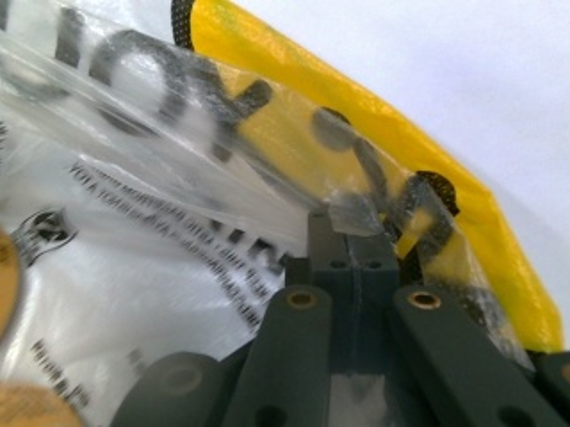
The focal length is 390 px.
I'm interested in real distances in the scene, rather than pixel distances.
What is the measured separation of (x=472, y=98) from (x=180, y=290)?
0.11 m

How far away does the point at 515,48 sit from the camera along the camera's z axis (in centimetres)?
13.7

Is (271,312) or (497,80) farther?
(497,80)

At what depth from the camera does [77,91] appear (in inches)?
4.83

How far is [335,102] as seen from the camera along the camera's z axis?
10.5cm

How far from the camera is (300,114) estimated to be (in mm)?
108

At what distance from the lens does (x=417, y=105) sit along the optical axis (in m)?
0.13

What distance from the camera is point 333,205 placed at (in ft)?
0.35

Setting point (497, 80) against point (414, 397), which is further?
point (497, 80)

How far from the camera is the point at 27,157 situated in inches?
4.59

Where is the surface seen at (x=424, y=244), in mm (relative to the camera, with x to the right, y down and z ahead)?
(32, 7, 88)

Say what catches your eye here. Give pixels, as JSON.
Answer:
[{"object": "yellow band", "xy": [390, 134]}]

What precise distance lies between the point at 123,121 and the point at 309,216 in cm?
6.3

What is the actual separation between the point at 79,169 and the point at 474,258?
10.8cm

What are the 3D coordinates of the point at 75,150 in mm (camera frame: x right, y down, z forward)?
(-61, -19, 116)

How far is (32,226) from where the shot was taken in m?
0.11

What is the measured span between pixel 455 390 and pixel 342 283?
0.109 feet

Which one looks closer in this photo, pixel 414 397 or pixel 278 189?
pixel 414 397
